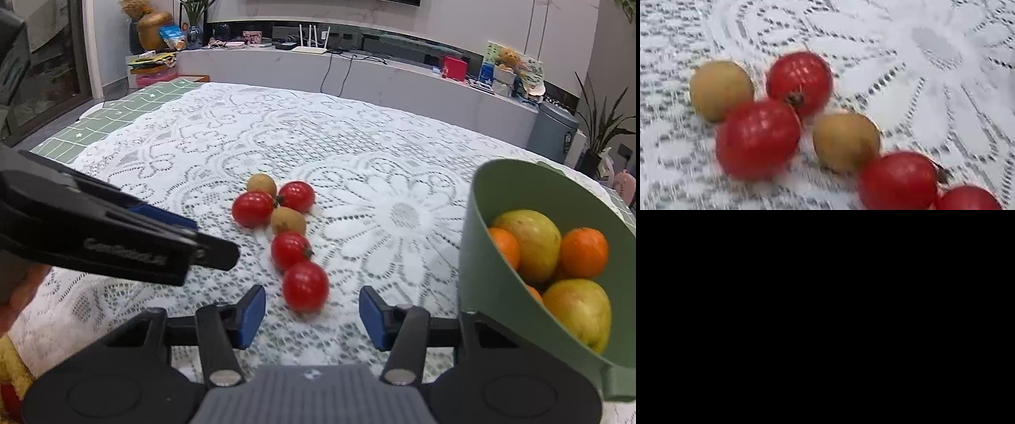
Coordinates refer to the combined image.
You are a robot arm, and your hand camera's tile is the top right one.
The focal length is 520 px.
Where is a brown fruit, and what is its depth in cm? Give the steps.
Pixel: (846, 141)
Edges: (812, 142), (881, 142)
Span in the image = 881 - 812 = 69 px
Physical span: about 2.7 cm
Distance = focal length * physical span / span in the image = 520 * 2.7 / 69 = 20.3 cm
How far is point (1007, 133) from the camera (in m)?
0.254
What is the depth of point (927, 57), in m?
0.282
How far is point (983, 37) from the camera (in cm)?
31.5
